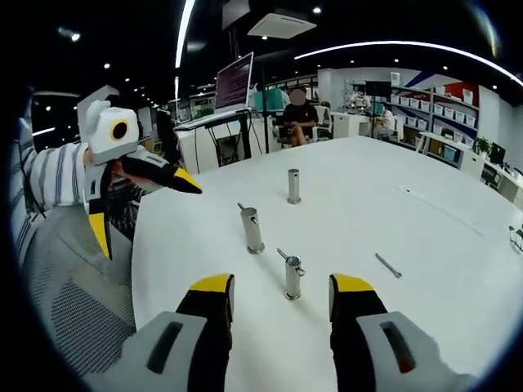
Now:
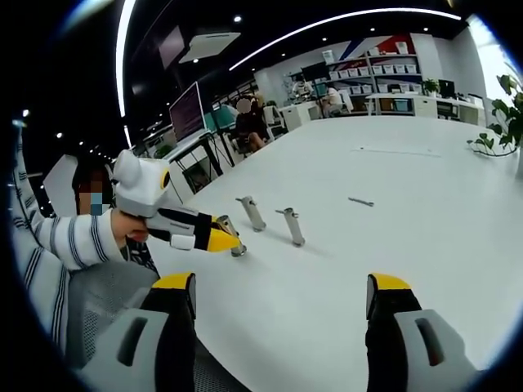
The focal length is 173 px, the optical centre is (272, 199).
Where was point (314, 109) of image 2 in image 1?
[365, 124]
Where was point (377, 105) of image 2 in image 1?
[426, 144]
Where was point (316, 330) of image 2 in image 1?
out of view
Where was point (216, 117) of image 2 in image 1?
[266, 97]
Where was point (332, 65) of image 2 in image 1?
[396, 89]
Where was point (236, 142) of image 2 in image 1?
[278, 130]
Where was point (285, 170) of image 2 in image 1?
[315, 182]
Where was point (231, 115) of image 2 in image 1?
[282, 101]
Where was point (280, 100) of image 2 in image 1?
[336, 104]
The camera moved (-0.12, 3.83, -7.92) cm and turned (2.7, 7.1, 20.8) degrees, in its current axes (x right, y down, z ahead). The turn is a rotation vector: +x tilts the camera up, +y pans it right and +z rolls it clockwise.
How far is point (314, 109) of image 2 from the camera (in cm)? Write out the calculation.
In image 1: (365, 124)
Lens distortion: too large to triangulate
Depth by eye ~ 354.7 cm
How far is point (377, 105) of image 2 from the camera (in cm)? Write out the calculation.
In image 1: (426, 144)
Lens distortion: too large to triangulate
Depth by eye ~ 348.9 cm
